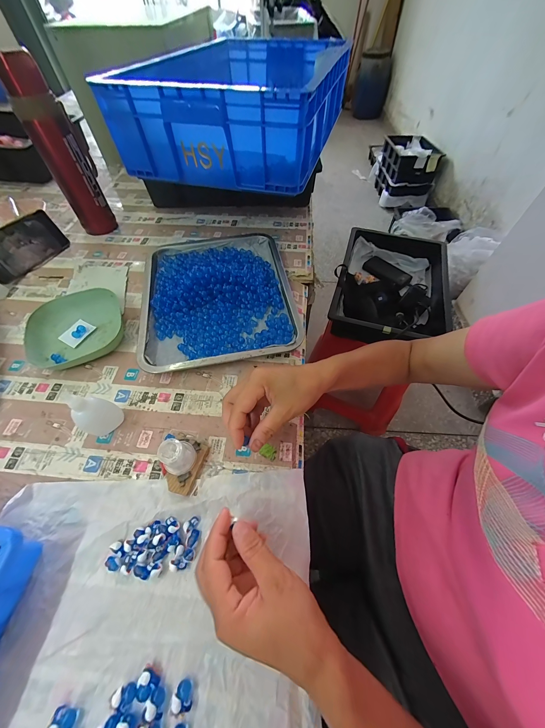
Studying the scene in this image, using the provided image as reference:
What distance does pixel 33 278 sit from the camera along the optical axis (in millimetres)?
516

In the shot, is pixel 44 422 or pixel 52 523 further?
pixel 44 422

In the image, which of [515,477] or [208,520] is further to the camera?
[208,520]

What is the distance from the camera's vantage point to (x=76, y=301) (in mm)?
458

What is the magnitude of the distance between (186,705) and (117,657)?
0.08m

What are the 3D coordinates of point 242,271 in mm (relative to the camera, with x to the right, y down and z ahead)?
(-56, -169, 473)

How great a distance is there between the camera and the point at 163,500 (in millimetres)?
310

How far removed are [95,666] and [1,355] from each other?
1.472 feet

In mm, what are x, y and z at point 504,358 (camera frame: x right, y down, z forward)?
(233, -5, 260)

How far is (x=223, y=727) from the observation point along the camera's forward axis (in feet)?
0.72

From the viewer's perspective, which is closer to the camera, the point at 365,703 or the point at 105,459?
the point at 365,703

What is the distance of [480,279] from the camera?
3.555 ft

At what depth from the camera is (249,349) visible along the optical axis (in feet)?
1.34

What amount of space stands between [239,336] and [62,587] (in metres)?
0.36

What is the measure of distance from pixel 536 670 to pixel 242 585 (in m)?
0.21

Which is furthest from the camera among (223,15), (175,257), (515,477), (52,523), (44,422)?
(223,15)

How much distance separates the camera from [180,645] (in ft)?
0.80

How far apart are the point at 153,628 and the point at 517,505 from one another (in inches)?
13.78

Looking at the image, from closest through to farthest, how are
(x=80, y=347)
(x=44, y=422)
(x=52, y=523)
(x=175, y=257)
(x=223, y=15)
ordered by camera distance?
(x=52, y=523) < (x=44, y=422) < (x=80, y=347) < (x=175, y=257) < (x=223, y=15)

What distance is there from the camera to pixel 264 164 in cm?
47.6

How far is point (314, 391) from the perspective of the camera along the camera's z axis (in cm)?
29.0

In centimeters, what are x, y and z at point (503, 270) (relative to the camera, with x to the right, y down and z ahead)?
(94.3, -38.0, 105.5)

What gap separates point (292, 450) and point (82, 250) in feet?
2.02
